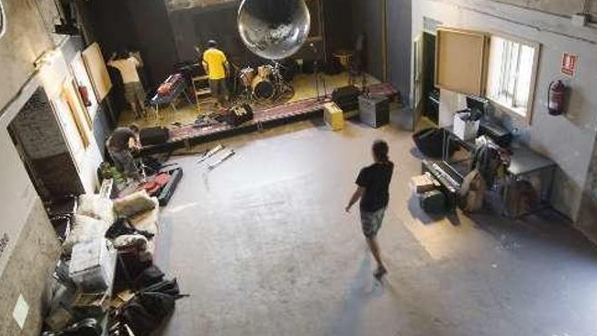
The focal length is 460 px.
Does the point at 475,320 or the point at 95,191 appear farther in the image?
the point at 95,191

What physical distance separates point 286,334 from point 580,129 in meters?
4.75

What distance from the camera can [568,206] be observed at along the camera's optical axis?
274 inches

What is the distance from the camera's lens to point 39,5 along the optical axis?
7.83 meters

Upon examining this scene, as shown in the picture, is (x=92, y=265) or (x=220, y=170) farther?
(x=220, y=170)

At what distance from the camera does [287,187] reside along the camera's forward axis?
8.65 meters

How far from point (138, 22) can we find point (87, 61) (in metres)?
2.85

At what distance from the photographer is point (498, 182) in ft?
23.9

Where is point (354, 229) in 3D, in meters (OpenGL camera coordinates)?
(0.87, -0.96, -7.33)

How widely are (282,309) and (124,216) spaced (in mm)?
3357

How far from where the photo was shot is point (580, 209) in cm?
675

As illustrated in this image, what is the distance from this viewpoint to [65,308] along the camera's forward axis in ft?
17.7

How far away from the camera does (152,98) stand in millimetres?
11994

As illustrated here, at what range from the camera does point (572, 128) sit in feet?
21.4

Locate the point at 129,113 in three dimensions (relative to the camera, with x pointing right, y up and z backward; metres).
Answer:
(-4.59, 1.49, -12.35)

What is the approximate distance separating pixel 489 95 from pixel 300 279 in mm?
4614

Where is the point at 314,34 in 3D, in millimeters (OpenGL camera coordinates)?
(448, 3839, -13327)

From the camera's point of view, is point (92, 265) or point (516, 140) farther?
point (516, 140)

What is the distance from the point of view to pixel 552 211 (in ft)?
23.9

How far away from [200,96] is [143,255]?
7.00 meters

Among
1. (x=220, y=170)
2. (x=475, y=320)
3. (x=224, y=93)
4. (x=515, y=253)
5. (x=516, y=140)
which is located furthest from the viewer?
(x=224, y=93)

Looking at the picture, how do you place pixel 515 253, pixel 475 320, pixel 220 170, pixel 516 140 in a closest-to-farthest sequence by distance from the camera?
pixel 475 320
pixel 515 253
pixel 516 140
pixel 220 170

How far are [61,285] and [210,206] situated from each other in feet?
10.0
